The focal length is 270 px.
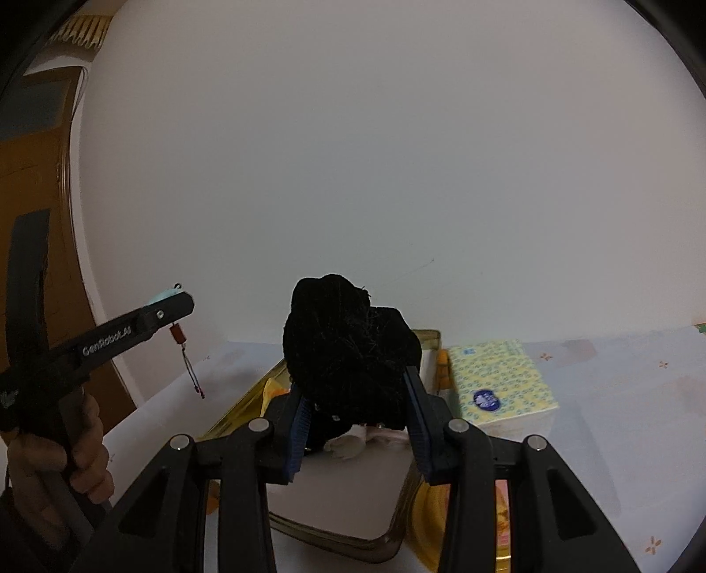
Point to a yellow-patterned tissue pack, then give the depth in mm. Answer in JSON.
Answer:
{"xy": [499, 384], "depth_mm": 171}

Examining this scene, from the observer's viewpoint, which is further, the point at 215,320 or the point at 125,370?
the point at 125,370

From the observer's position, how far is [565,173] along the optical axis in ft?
0.76

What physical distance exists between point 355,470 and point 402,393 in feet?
0.40

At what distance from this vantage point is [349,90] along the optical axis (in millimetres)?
272

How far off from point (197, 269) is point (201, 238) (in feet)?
0.22

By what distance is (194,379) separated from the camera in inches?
13.53

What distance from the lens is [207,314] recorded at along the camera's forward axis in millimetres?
486

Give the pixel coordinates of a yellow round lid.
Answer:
(441, 503)

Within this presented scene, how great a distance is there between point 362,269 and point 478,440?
309 millimetres

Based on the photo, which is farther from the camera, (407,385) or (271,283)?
(271,283)

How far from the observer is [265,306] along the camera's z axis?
43.2 centimetres

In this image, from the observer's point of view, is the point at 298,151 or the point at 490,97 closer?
the point at 490,97

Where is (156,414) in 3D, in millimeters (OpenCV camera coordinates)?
(-255, 146, 260)

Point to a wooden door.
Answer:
(35,176)

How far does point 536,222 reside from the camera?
0.881ft

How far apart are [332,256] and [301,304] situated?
273 millimetres

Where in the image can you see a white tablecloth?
[618,397]

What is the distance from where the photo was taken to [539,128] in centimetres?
22.2

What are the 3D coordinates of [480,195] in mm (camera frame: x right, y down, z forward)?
(148, -125, 281)

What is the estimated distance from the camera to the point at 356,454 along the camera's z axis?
0.619 ft
